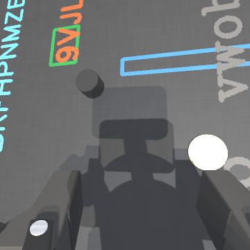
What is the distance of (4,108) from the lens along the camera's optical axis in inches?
7.20

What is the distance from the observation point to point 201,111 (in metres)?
0.15

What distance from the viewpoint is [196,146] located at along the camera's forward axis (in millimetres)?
140

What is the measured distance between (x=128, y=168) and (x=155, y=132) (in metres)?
0.03

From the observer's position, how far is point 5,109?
182mm

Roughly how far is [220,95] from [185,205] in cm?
7.8

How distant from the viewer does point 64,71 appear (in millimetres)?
177

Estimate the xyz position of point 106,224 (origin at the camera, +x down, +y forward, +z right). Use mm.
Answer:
(70, 143, -13)

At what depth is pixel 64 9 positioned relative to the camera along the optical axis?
192 millimetres

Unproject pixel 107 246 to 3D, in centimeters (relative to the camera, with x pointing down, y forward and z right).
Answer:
(8.3, 14.0, -1.2)

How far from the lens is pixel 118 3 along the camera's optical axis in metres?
0.18

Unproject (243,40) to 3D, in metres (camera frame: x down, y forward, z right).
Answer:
(-0.060, 0.151, 0.083)

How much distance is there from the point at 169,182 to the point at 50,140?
0.10m

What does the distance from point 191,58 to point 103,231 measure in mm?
140

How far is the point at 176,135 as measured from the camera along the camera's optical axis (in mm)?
146

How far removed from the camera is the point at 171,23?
0.17m
